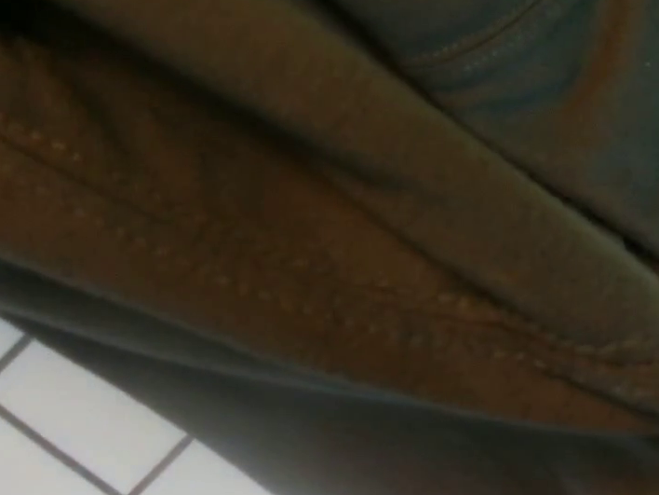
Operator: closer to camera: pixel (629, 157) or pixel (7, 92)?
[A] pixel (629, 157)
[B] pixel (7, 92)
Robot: [B]
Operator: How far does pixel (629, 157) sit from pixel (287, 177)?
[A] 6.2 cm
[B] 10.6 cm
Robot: [B]
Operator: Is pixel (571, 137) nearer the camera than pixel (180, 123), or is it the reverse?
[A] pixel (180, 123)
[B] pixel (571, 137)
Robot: [A]
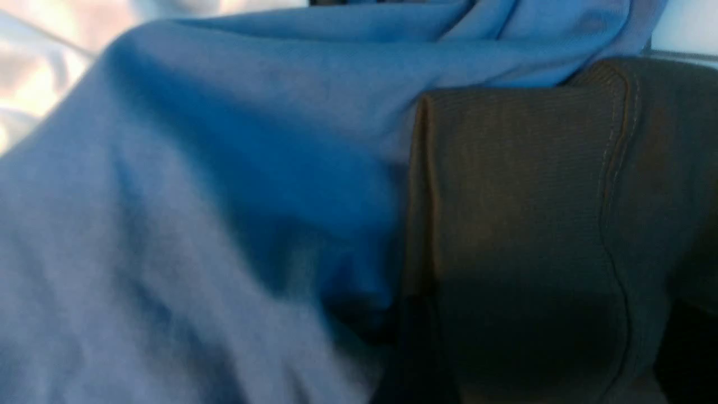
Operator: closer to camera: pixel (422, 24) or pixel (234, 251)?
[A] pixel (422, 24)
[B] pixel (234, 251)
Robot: [B]
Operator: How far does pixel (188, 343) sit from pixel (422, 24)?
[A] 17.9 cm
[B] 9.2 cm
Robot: [B]
